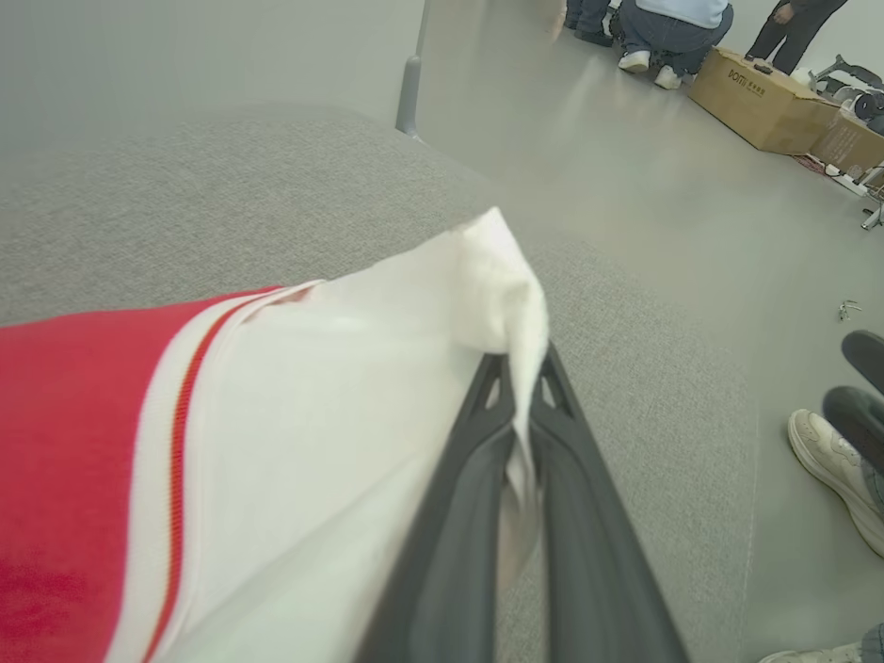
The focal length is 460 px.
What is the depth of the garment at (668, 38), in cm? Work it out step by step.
True size ≈ 49.5 cm
Edges: (624, 36), (720, 41)
Size in pixels = √((720 - 624)² + (41 - 36)²) = 96 px
Distance = focal length · true size / size in pixels = 460 · 49.5 / 96 = 237.2 cm
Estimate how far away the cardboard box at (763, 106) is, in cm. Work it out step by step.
True size ≈ 67.7 cm
Edges: (701, 68), (816, 138)
Size in pixels = √((816 - 701)² + (138 - 68)²) = 135 px
Distance = focal length · true size / size in pixels = 460 · 67.7 / 135 = 230.7 cm
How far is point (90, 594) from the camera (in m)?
0.153
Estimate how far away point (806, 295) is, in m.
1.423
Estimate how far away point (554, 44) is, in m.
2.495
